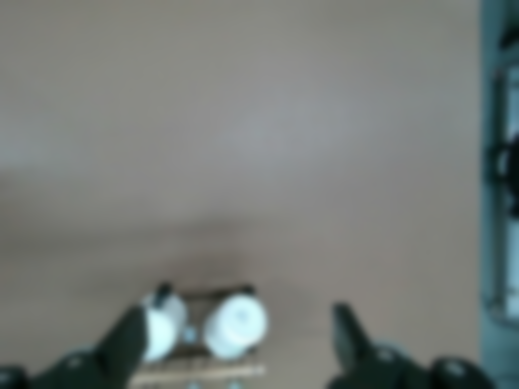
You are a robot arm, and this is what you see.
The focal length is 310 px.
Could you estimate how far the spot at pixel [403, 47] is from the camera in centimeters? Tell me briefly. The spot at pixel [403, 47] is at a depth of 65.3 centimetres.
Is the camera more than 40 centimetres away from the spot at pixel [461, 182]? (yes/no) yes
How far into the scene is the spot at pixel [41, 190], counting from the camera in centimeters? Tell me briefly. The spot at pixel [41, 190] sits 63.2 centimetres from the camera.
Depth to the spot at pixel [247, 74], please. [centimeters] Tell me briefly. The spot at pixel [247, 74] sits 63.8 centimetres from the camera.
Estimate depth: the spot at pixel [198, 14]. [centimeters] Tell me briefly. Relative to the camera, the spot at pixel [198, 14] sits at a depth of 62.0 centimetres.
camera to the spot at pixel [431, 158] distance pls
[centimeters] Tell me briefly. The spot at pixel [431, 158] lies at roughly 68.0 centimetres from the camera.
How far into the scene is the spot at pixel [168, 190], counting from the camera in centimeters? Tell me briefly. From the viewpoint of this photo, the spot at pixel [168, 190] is 64.9 centimetres away.
